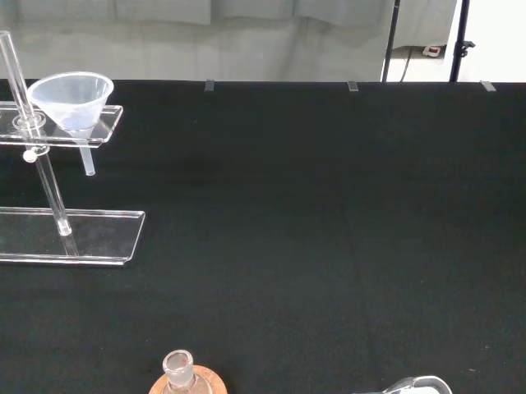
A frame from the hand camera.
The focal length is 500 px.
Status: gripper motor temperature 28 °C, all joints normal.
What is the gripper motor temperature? 28 °C
the funnel at pixel <71, 98> how wide
I need it in millimeters. 79mm
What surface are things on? They are on a flat black surface.
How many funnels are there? There is one funnel.
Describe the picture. A translucent funnel sits in a clear stand at the left, with the glass neck of a vessel and a partly visible silvery object along the bottom edge.
